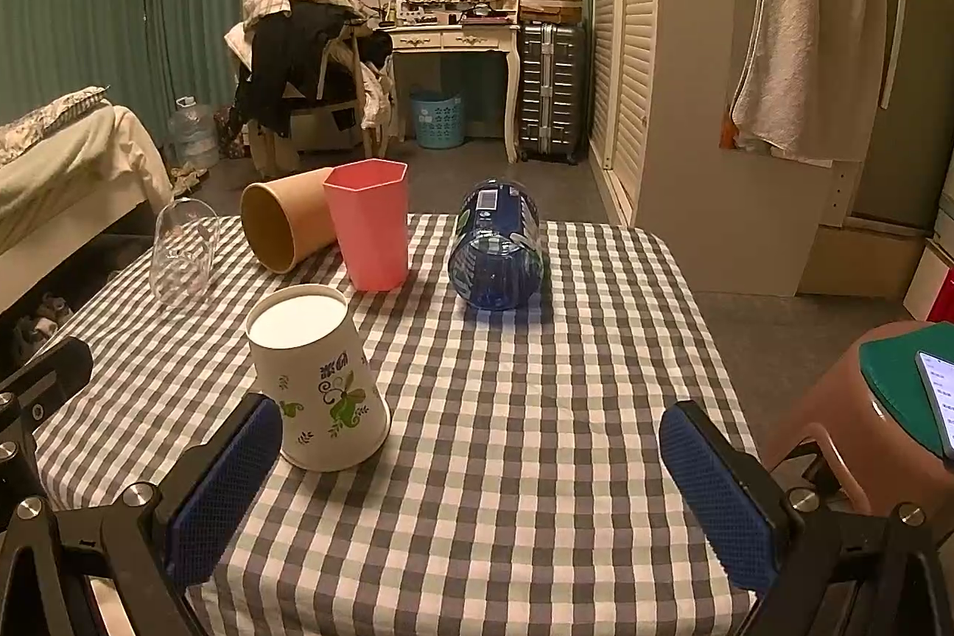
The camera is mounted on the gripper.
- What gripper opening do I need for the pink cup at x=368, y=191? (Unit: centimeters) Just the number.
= 5.5
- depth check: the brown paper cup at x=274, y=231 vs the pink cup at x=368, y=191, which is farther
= brown paper cup
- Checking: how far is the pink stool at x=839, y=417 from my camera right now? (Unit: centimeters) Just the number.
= 32.7
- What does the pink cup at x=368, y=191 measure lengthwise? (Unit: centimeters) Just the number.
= 10.7
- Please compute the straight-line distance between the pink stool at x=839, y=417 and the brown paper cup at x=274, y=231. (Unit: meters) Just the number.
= 0.597
